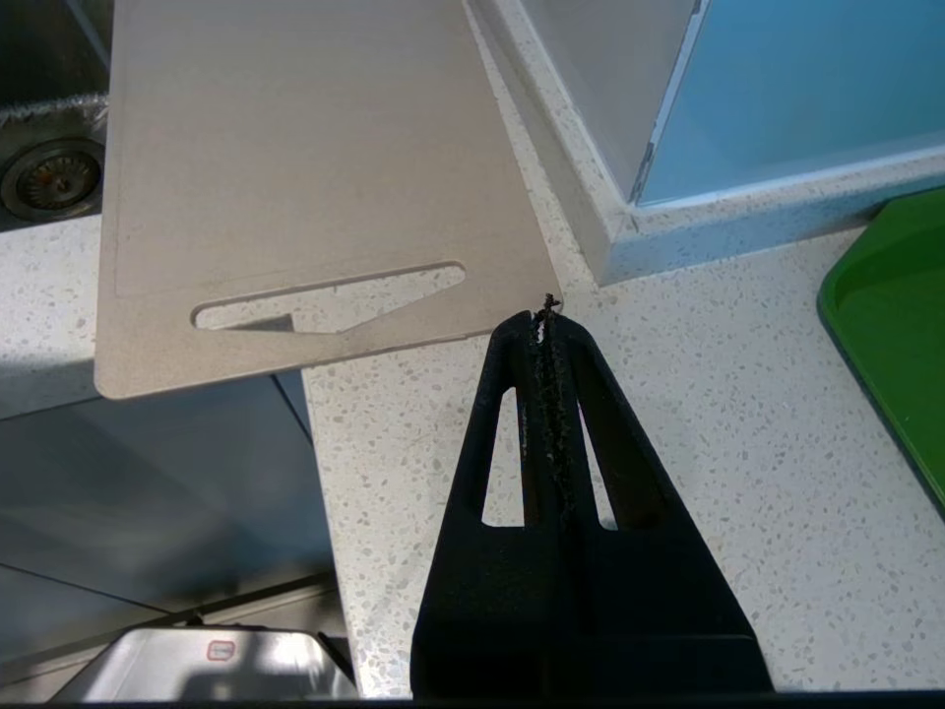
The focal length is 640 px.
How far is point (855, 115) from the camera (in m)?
0.312
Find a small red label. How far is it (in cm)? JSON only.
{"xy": [220, 651], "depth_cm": 83.8}
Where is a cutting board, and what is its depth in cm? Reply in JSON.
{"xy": [312, 173], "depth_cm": 39.5}
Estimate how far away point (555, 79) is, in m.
0.364
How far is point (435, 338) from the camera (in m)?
0.345
